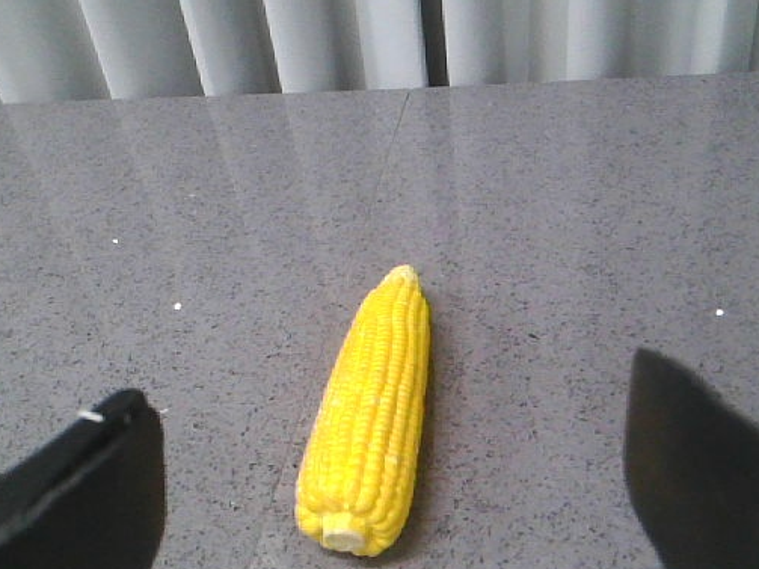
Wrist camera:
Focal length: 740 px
[request] Before I do anything, I need to know how wide the corn @ column 367, row 414 is. Use mm.
[reply] 49
[request] the depth at the corn @ column 367, row 414, in mm?
[reply] 335
